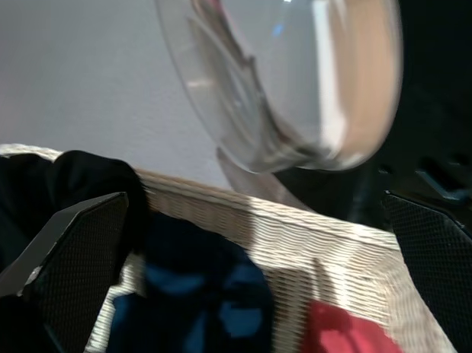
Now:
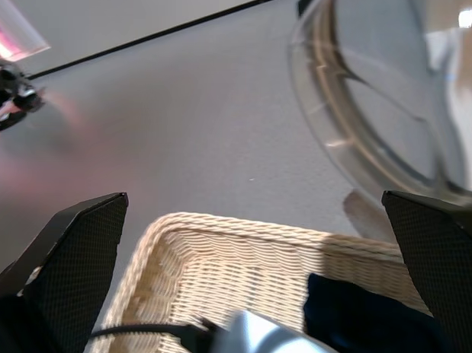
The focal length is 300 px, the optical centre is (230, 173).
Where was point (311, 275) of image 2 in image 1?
[155, 212]
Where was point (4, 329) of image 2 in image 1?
on the gripper
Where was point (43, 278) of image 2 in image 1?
on the gripper
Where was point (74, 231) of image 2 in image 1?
on the gripper
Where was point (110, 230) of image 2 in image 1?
on the gripper
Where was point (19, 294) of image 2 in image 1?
on the gripper
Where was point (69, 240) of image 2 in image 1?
on the gripper
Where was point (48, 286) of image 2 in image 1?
on the gripper
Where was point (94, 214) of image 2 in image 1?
on the gripper
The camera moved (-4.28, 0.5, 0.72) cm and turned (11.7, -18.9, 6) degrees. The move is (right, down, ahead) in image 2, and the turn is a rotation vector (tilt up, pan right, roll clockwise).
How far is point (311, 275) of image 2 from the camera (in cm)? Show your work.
Match in image 1: (155, 212)
Lens distortion: small
With the camera's turn undone = (155, 212) rotated by (-11.7, 18.9, -6) degrees = (262, 278)
Disparity in x = 262 - 311 = -49 px
Pixels from centre = 262 - 230 = 32 px
Depth = (focal length · move right - pixels from centre · move ahead) / disparity = (300 · (-4.28) - 32 · 0.72) / (-49) = (-1284 - 23.04) / (-49) = -1307.04 / (-49) = 26.7 cm
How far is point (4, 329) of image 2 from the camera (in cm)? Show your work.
Match in image 1: it moves with the camera, so can't triangulate
Depth by eye ≈ 5.7 cm
